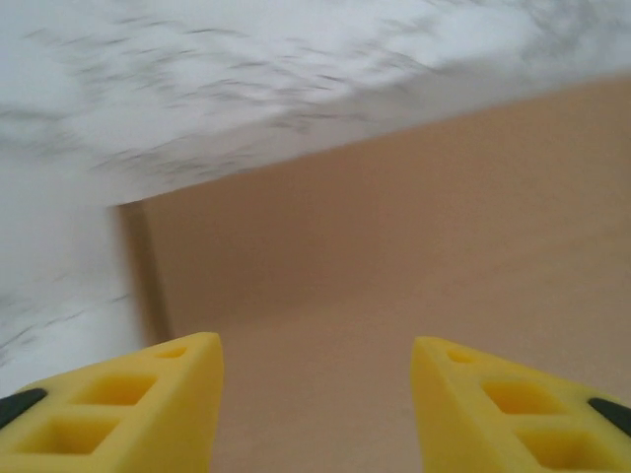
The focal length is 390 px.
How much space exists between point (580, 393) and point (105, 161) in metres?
0.233

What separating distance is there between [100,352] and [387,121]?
22.2cm

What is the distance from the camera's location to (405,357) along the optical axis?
0.622ft

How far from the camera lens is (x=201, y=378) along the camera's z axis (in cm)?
8.0

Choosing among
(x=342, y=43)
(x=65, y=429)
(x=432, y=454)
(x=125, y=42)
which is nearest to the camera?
(x=65, y=429)

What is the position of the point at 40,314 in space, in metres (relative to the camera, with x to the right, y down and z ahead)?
(-0.139, 0.041, 0.195)

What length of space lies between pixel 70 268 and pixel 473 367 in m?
0.204

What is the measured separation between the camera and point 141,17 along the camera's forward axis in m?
0.238

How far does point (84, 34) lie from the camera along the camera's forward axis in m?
0.227

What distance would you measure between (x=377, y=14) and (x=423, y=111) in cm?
8.1

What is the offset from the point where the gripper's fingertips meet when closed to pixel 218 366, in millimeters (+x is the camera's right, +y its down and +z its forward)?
(-24, 2, -3)

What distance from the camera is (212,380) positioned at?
0.087 m

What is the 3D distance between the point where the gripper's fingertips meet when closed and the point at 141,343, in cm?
14.3

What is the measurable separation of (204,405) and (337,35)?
0.259 meters

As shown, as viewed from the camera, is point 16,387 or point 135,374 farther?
point 16,387

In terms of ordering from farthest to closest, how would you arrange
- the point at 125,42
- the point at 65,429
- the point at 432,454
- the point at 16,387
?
the point at 125,42 → the point at 16,387 → the point at 432,454 → the point at 65,429

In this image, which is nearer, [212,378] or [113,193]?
[212,378]

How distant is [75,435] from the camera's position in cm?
6.0

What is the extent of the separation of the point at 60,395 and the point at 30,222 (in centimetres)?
17.9

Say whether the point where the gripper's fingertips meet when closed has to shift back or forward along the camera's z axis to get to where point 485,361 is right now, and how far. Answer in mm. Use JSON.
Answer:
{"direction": "back", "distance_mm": 18}

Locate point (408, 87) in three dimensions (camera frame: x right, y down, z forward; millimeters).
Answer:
(67, -105, 273)

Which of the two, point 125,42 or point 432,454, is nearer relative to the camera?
point 432,454

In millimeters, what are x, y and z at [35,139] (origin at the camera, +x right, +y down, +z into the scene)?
(-153, -53, 210)

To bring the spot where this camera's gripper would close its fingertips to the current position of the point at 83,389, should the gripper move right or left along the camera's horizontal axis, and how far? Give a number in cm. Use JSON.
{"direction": "left", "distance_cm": 4.1}

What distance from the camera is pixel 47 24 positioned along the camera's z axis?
22.4 cm

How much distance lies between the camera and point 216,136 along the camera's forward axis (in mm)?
234

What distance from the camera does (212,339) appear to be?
8.7 centimetres
